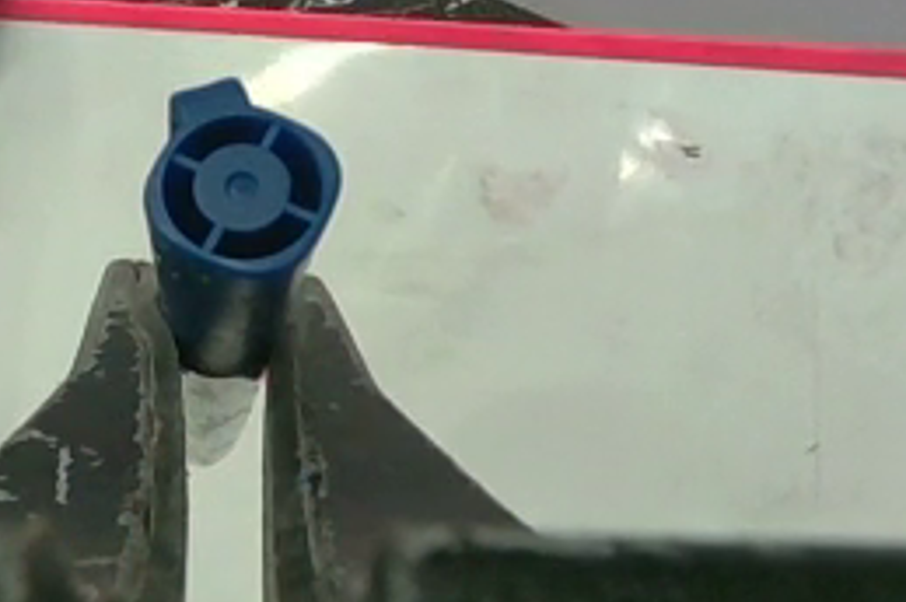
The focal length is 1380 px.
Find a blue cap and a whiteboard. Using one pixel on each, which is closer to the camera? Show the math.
Blue cap: at (243, 190), depth: about 9.7 cm
Whiteboard: at (764, 292), depth: about 29.1 cm
Compare the depths: 9.7 < 29.1
Closer to the camera: blue cap
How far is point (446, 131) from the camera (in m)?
0.306
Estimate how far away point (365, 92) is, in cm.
31.0
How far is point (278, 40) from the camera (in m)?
0.315
